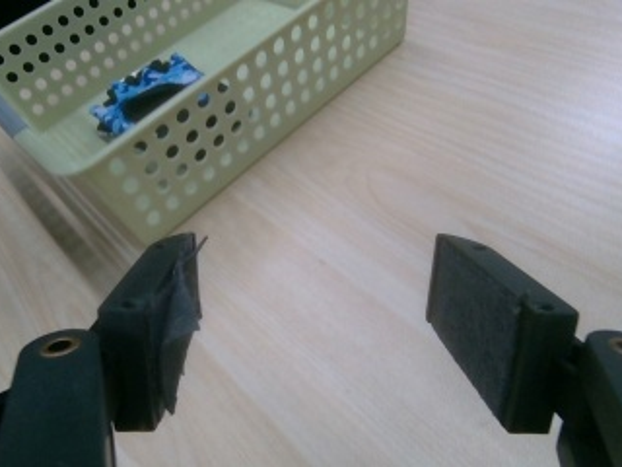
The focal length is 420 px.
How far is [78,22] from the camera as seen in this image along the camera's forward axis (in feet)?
1.11

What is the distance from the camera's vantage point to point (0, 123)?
228 mm

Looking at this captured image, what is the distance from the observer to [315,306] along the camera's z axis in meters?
0.23

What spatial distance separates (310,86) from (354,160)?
6.1cm

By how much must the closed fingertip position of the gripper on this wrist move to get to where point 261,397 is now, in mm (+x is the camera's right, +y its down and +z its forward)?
(-23, 73, 91)

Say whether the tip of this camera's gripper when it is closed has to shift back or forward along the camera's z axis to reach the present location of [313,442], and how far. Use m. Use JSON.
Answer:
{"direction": "forward", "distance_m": 0.077}

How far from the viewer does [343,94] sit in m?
0.32

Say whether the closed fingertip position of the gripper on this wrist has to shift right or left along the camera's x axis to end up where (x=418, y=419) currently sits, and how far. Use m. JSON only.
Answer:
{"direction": "right", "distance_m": 0.048}

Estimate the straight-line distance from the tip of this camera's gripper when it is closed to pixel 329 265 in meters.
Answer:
0.13

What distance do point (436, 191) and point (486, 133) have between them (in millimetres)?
59

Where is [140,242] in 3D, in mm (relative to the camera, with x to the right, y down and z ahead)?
(-112, 6, 269)

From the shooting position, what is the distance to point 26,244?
0.931 ft

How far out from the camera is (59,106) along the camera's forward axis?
355mm

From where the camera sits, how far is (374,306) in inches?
8.82

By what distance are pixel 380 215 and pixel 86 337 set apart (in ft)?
0.69

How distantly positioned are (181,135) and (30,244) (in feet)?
0.49

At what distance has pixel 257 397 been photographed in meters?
0.20

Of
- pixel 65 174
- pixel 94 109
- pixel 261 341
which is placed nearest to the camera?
pixel 65 174

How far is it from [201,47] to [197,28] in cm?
3.6

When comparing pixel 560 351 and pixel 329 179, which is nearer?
pixel 560 351

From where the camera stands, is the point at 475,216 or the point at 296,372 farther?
the point at 475,216

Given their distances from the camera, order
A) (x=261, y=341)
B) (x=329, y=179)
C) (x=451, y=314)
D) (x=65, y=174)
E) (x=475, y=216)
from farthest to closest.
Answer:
(x=329, y=179)
(x=475, y=216)
(x=261, y=341)
(x=65, y=174)
(x=451, y=314)

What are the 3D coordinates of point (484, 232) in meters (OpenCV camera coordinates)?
(0.095, -0.001, 0.240)

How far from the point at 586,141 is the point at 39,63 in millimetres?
402

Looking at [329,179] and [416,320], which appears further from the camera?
[329,179]

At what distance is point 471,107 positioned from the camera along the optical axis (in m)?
0.30

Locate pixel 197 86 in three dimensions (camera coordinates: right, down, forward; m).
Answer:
(-0.060, -0.078, 0.218)
